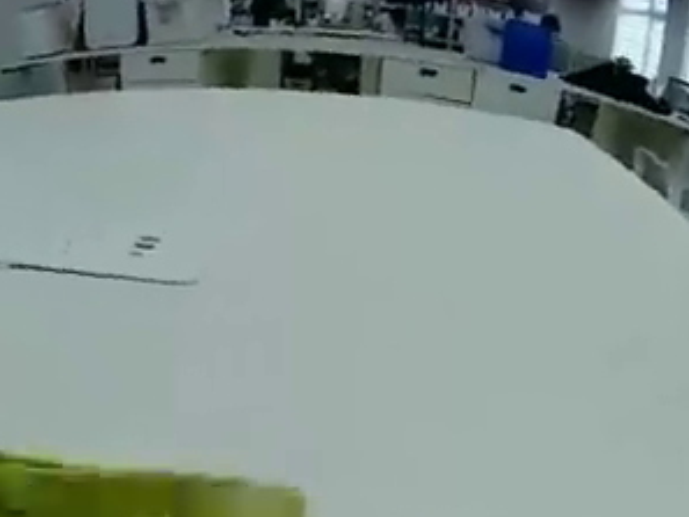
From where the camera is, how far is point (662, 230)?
0.40m

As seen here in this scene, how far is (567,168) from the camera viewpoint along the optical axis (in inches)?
21.35

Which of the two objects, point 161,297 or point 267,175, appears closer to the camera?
point 161,297

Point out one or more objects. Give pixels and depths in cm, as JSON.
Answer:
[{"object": "flat white template", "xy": [35, 256], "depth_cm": 25.1}]

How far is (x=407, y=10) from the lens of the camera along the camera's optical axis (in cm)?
516.0

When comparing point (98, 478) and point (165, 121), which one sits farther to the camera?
point (165, 121)

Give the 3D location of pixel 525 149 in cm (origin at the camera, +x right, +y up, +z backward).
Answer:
(23.5, 14.2, -59.2)

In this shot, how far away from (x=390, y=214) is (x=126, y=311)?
19.6 centimetres

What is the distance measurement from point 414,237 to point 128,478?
0.23 metres

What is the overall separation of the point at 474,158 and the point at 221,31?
233.5cm

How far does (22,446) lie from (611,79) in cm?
257.4

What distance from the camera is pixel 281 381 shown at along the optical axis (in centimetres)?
18.4

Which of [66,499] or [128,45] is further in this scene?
[128,45]

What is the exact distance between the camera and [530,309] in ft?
0.82

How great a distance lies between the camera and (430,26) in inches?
197.98

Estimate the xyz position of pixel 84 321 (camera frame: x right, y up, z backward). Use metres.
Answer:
(-0.120, -0.028, -0.203)

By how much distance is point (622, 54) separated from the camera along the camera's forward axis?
194.11 inches

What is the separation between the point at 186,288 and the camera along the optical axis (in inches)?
9.28
